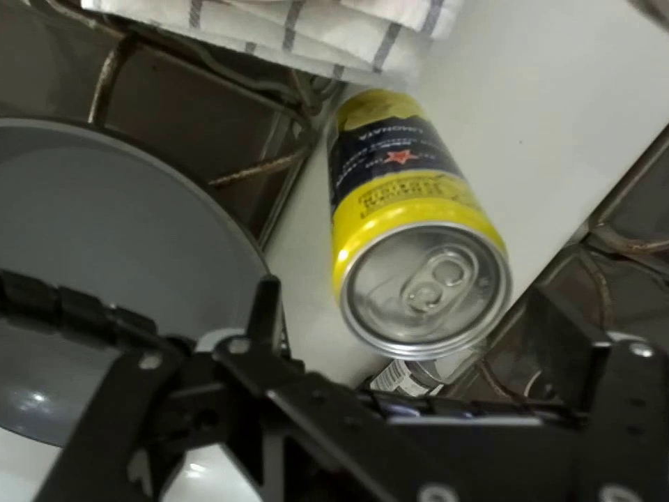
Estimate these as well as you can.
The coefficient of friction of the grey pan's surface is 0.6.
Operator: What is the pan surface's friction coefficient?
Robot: 0.6
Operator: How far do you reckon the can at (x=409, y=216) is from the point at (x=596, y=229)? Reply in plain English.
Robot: Straight-line distance, the can at (x=409, y=216) to the point at (x=596, y=229): 20.5 cm.
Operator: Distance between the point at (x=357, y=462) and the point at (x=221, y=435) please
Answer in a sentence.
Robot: A straight line from the point at (x=357, y=462) to the point at (x=221, y=435) would be 5.1 cm long.
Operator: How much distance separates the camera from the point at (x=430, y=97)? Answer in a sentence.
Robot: Looking through the camera, the point at (x=430, y=97) is about 27.0 cm away.
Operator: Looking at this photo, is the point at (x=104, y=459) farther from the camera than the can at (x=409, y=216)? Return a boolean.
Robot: false
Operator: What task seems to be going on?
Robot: The gripper seems to be reaching for a drink can on a stovetop.
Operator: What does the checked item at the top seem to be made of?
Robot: It seems to be made of woven fabric, like a dish towel.
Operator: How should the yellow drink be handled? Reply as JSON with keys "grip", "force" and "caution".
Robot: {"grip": "around the sides of the body", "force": "gentle", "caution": "avoid denting it or pulling the tab"}
